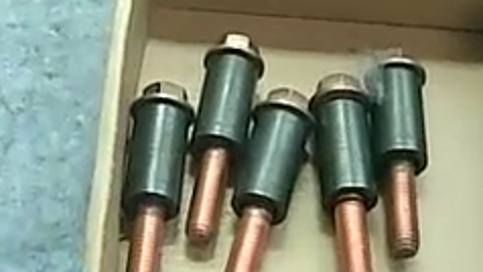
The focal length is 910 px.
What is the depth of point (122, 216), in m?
0.282
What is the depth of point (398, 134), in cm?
29.7
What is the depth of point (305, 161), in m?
0.308
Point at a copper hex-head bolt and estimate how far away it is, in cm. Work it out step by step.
Pixel: (234, 63)
Edges: (194, 135), (244, 144)
Size in pixels = sqrt((244 - 194)^2 + (144 - 135)^2) = 51 px
Actual size: about 1.6 cm
Distance = focal length * actual size / size in pixels = 910 * 1.6 / 51 = 28.5 cm
